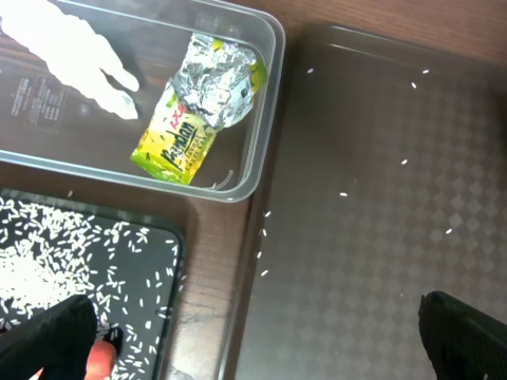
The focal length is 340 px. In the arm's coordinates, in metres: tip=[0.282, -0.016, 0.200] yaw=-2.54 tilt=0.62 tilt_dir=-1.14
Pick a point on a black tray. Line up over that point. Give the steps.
Black tray: pixel (416, 191)
Going straight down, the gripper lands at: (228, 266)
Gap right in the image ≈ 0.175 m
Gap up in the image ≈ 0.069 m
Image right, in the arm's axes = (cos(yaw), sin(yaw)) = (cos(-2.54), sin(-2.54)) = (-0.824, -0.566)
Image up, in the arm's axes = (-sin(yaw), cos(yaw)) = (0.566, -0.824)
Move = gap right × image right + gap up × image up = 0.175 × (-0.824, -0.566) + 0.069 × (0.566, -0.824) = (-0.105, -0.156) m
Target = tip + move = (0.282, -0.016) + (-0.105, -0.156) = (0.177, -0.172) m
Length of the move = √((-0.105)² + (-0.156)²) = 0.188 m
Lined up to begin with (within 0.02 m)? 0.188 ≥ 0.02, so no
